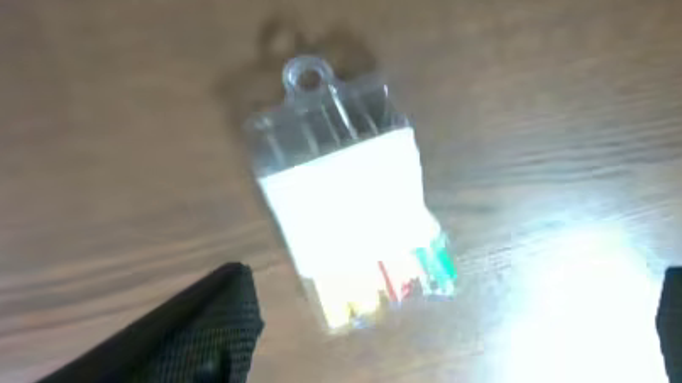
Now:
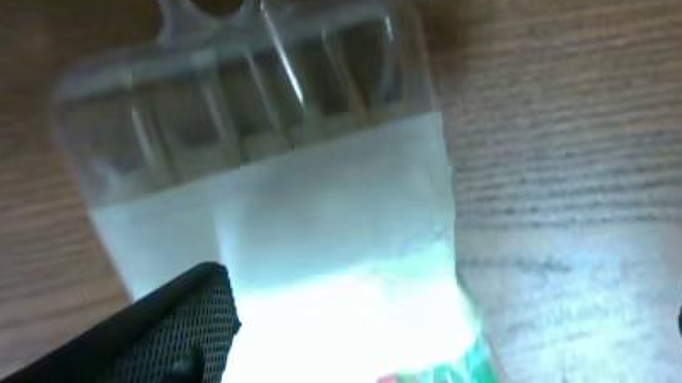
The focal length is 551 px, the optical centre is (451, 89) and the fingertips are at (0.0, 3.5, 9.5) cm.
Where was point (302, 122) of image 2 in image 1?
[352, 138]
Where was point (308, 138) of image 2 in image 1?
[349, 143]
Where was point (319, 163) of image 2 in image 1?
[354, 155]
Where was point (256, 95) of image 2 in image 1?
[325, 126]
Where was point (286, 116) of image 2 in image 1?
[339, 134]
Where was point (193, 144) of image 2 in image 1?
[297, 149]
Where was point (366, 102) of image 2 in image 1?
[377, 126]
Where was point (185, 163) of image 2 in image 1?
[294, 158]
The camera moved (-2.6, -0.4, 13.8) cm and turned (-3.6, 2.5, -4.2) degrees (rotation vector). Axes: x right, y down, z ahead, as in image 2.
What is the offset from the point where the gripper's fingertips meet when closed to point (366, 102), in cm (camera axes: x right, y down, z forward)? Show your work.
In image 1: (377, 126)
Lens distortion: small, but there's too little parallax to triangulate reliably
Estimated depth ≈ 12.7 cm
Right of the camera = (x − centre x) × depth / focal length = (366 − 451) × 12.7 / 551 = -2.0 cm
Down from the camera = (y − centre y) × depth / focal length = (102 − 89) × 12.7 / 551 = 0.3 cm
Offset = (right, down, depth) − fingertips = (-2.0, 0.3, 12.7) − (0.0, 3.5, 9.5) = (-2.0, -3.2, 3.2) cm
Between the fingers? no
